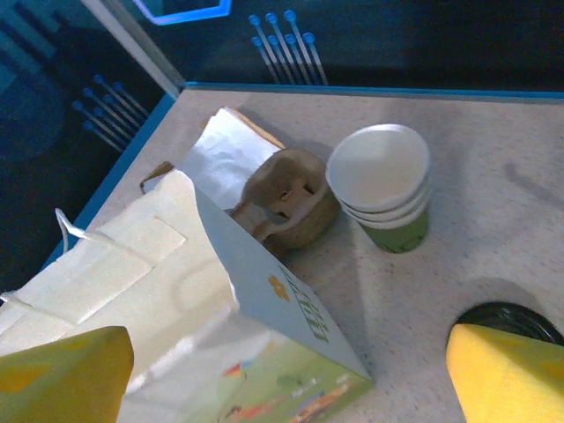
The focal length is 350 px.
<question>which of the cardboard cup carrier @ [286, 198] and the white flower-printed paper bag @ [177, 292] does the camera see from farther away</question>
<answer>The cardboard cup carrier.</answer>
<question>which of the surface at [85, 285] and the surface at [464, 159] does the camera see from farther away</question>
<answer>The surface at [464, 159].</answer>
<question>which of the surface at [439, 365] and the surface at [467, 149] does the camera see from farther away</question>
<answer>The surface at [467, 149].</answer>
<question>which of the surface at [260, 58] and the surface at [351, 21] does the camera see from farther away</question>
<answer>The surface at [260, 58].</answer>
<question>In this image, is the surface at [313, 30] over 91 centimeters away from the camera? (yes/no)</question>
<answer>No.</answer>
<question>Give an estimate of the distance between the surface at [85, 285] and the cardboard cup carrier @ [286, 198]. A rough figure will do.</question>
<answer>26 centimeters.</answer>
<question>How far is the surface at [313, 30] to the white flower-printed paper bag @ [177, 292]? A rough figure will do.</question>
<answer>45 centimeters.</answer>
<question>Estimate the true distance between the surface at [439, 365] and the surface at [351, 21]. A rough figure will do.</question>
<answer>45 centimeters.</answer>
